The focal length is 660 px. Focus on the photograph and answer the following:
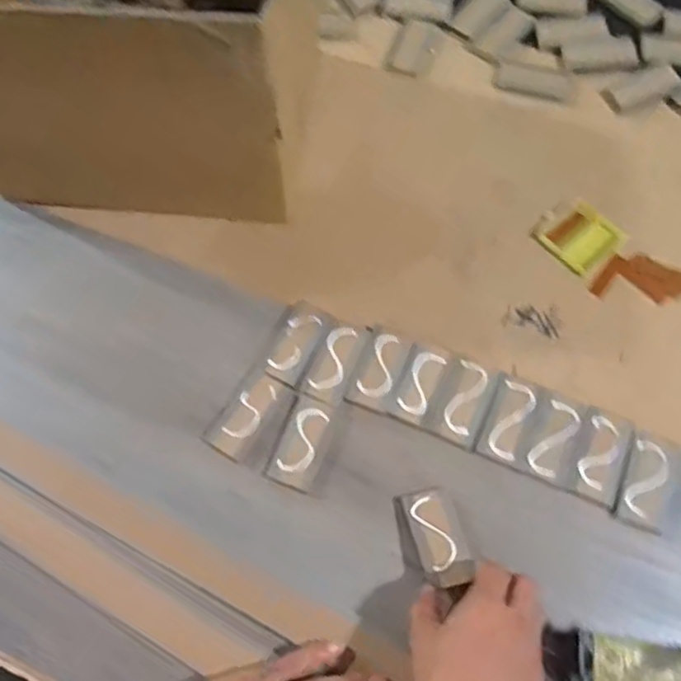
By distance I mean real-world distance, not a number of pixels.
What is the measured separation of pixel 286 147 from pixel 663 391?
45.6 centimetres

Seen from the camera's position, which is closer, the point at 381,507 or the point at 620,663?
the point at 620,663

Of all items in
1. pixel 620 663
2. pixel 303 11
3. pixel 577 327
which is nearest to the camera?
pixel 620 663

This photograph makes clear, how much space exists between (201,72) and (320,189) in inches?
8.83

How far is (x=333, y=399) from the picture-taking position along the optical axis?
0.597 m

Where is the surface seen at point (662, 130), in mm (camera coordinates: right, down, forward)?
(356, -232, 730)

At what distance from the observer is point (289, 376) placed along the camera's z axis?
0.606 metres

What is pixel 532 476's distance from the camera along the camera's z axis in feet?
1.861

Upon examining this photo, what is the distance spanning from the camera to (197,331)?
705mm

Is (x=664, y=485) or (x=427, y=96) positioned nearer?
(x=664, y=485)

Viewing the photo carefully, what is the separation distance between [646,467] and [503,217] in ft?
0.931

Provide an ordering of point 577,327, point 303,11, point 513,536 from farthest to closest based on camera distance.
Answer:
point 303,11, point 577,327, point 513,536

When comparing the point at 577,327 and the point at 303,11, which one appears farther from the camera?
the point at 303,11

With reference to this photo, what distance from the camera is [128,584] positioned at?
0.688 metres

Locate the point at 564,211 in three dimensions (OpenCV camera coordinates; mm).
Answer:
(231, -133, 682)

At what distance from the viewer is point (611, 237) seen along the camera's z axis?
66.3cm

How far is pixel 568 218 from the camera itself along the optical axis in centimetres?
67.9

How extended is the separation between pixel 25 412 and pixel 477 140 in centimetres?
56.1

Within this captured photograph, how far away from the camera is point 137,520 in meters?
0.691

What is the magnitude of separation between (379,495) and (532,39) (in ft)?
1.869

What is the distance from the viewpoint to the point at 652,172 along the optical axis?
713mm

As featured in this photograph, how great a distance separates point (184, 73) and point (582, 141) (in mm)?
440

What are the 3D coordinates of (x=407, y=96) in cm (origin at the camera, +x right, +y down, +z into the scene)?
(7.7, -28.1, 75.8)
